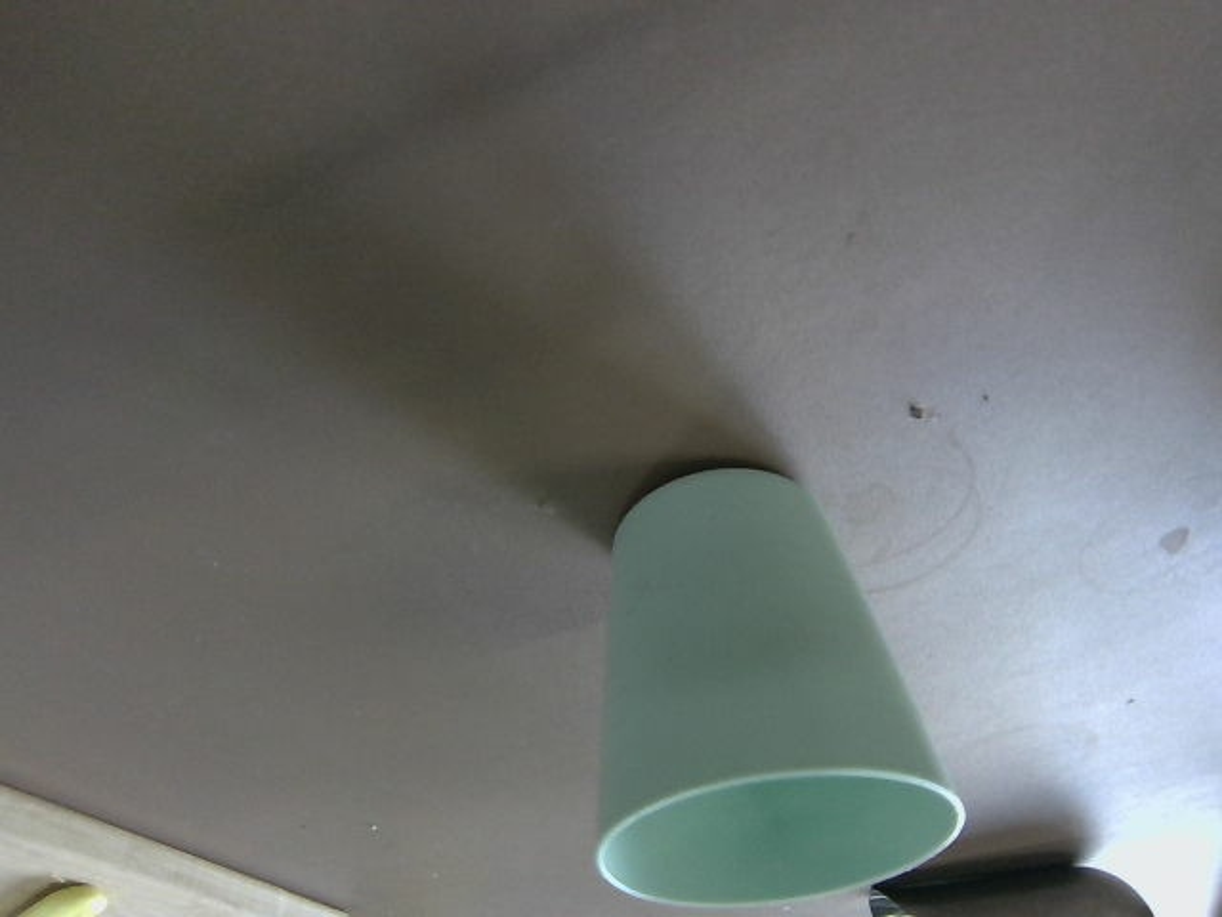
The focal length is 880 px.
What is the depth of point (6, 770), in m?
0.305
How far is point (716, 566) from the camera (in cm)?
19.4
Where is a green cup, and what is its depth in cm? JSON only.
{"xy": [774, 774], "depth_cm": 15.6}
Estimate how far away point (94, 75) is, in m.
0.141
